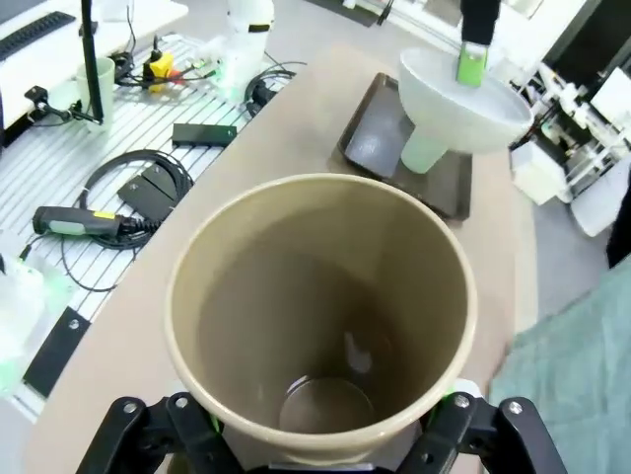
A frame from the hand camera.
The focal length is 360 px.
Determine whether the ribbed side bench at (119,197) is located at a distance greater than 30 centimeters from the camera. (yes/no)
Yes

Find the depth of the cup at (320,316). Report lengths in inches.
Approximately 6.3 inches

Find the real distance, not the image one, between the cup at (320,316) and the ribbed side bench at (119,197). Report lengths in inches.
Approximately 23.9 inches

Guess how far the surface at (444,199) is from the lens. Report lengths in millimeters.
Approximately 676 millimeters

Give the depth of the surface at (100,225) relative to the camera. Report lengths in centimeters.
Approximately 53.1 centimeters

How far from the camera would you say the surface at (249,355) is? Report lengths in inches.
Approximately 5.7 inches

